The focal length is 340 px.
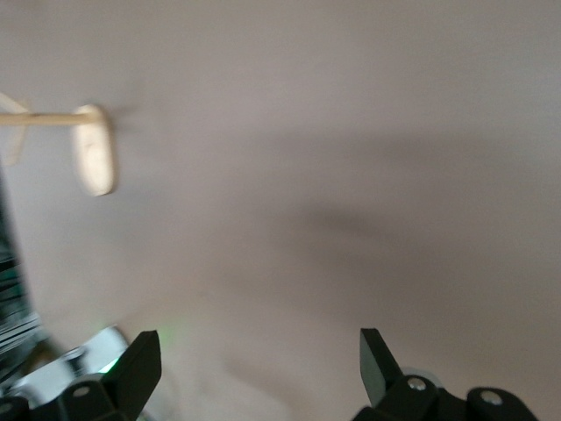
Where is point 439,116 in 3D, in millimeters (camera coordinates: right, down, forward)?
(185, -113, 398)

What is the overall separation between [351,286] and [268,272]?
158 mm

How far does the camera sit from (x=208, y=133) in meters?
0.616

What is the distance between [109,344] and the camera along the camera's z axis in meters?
1.004

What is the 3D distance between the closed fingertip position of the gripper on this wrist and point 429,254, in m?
0.343

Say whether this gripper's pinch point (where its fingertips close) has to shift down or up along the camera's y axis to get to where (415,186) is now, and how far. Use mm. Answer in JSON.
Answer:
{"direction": "up", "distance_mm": 92}

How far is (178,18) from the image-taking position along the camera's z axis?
0.594m

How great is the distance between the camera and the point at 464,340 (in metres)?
0.440

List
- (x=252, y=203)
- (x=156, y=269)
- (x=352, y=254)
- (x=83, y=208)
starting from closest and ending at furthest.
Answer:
(x=352, y=254) → (x=252, y=203) → (x=156, y=269) → (x=83, y=208)

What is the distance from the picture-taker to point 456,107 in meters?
0.386

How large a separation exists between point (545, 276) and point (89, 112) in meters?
0.906

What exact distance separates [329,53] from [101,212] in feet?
2.461

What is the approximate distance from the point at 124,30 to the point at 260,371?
0.745 meters

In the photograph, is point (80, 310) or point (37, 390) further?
point (80, 310)

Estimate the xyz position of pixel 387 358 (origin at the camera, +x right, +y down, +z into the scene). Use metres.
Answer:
(0.038, 0.053, 0.121)

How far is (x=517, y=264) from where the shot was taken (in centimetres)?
38.7

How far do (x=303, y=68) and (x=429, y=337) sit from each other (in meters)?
0.415

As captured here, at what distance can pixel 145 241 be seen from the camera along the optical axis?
819 mm

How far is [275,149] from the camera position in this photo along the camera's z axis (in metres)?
0.539

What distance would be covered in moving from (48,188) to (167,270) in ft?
1.968

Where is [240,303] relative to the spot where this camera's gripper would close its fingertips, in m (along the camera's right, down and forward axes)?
(-0.073, 0.123, 0.508)

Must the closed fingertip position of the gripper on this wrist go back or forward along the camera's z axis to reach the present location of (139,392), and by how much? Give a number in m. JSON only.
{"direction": "back", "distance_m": 0.035}

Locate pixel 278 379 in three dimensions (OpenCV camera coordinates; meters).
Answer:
(-0.009, 0.327, 0.660)

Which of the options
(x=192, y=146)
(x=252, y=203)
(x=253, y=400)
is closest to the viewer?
(x=252, y=203)

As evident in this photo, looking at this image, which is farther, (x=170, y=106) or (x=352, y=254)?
(x=170, y=106)

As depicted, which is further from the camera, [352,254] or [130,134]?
[130,134]

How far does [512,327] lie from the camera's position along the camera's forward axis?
1.326ft
